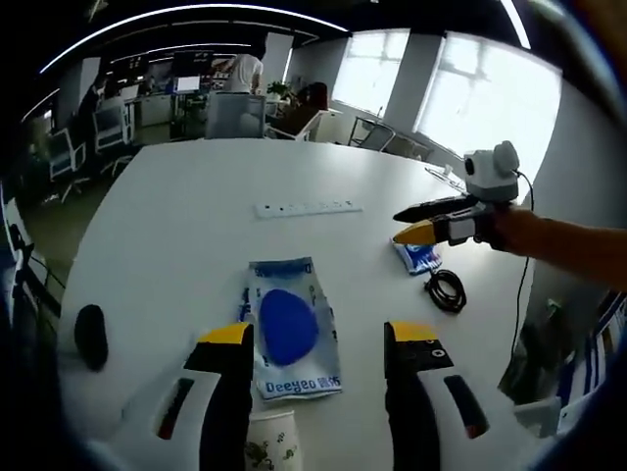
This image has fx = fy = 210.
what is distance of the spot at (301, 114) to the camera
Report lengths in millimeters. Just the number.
1749
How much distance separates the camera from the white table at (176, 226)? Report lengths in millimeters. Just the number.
345
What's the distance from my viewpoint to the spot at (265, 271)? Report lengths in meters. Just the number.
0.314
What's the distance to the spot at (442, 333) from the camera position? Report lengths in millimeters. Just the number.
300
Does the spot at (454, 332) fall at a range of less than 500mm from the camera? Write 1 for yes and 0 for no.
1
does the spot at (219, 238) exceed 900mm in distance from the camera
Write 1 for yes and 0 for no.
0
